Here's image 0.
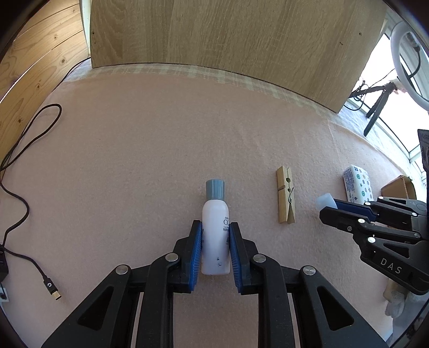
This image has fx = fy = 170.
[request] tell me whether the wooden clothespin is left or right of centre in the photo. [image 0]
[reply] Right.
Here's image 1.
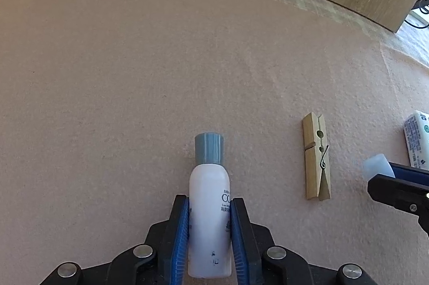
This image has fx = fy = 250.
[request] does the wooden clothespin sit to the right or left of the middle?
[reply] Right.
